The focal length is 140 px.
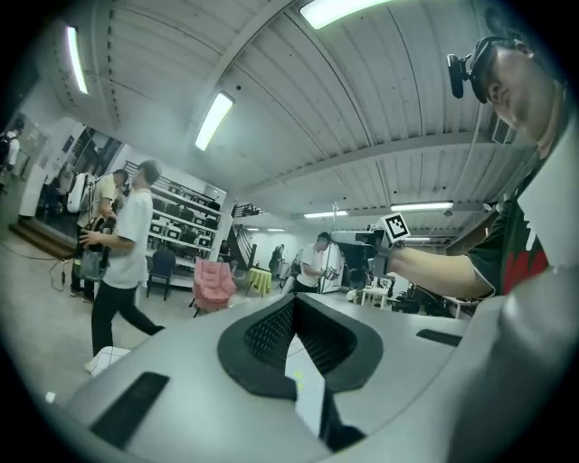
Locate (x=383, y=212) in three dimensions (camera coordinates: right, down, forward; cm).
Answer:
(238.8, -42.5, 317.2)

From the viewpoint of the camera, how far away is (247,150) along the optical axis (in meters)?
2.240

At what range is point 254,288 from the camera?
3.357 metres

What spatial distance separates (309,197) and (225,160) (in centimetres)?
223.5

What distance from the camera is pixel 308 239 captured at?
4.755 m

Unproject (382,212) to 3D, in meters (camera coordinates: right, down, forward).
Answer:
(2.373, -0.450, 3.191)

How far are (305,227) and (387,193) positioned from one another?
2917 mm

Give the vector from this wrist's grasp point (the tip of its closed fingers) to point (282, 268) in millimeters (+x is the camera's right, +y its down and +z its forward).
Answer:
(-336, 1379, 4784)

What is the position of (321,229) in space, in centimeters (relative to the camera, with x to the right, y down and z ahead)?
(104.8, 0.1, 470.6)

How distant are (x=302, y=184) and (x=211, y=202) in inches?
86.12

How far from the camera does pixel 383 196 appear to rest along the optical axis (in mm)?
2736

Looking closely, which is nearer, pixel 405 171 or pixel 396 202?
pixel 405 171

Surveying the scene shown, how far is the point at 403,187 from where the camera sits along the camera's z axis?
2.211 meters

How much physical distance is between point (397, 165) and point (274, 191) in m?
2.846

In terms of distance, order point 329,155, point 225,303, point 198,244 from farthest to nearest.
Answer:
1. point 198,244
2. point 329,155
3. point 225,303

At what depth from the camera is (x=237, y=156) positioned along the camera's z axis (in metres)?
2.444

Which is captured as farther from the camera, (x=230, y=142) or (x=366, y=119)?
(x=230, y=142)

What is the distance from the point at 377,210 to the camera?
327.0 cm

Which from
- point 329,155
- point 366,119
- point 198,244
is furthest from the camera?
point 198,244

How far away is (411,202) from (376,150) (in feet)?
6.343

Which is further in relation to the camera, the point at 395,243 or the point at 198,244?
the point at 198,244

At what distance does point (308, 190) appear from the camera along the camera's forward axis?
3.253 meters

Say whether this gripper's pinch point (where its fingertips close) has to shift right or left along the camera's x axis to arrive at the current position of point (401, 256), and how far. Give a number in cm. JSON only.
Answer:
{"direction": "right", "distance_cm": 24.6}

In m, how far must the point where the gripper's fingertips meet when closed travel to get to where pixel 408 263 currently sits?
0.296

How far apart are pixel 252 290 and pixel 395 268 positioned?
404.9 centimetres

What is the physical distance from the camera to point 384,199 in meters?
2.820

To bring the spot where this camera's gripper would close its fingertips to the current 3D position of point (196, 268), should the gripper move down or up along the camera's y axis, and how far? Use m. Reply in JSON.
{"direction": "down", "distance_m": 0.574}
